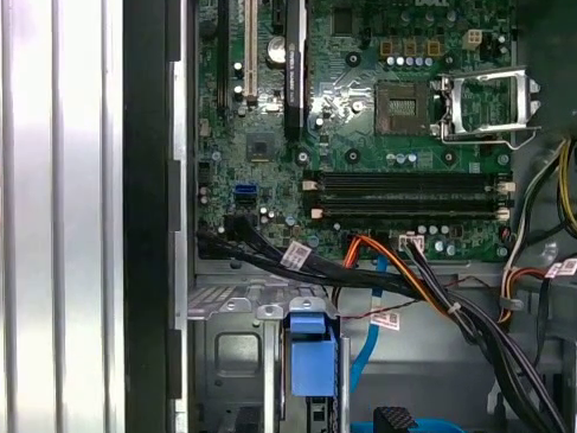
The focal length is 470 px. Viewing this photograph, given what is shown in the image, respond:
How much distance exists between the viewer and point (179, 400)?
8.30 inches

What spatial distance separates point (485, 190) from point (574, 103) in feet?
0.28

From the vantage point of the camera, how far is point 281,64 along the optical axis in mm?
366

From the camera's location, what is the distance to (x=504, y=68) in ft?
1.22

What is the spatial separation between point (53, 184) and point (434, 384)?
1.159 feet

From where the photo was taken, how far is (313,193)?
35.9 cm

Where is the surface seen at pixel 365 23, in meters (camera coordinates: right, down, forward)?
(0.060, -0.150, 0.375)

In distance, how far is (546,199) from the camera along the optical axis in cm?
37.9

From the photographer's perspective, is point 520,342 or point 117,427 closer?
point 520,342

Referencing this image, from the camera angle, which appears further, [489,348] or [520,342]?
[520,342]

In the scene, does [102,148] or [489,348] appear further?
[102,148]

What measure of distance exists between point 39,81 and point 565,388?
0.48 meters

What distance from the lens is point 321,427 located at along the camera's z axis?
226mm

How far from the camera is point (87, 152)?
385 mm

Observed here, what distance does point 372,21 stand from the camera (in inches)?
14.76

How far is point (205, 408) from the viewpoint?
1.209 ft

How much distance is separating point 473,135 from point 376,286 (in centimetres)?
14.9

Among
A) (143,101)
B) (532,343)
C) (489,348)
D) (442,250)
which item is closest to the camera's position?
(143,101)

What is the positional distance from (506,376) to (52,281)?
0.34 m

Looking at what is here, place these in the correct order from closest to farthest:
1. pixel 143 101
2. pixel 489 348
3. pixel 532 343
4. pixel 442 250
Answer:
pixel 143 101, pixel 489 348, pixel 532 343, pixel 442 250

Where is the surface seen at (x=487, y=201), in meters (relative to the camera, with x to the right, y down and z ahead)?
(0.153, -0.012, 0.360)

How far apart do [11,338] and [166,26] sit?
0.30 metres

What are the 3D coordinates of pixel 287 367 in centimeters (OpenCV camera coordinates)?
(-0.1, 7.4, 22.8)
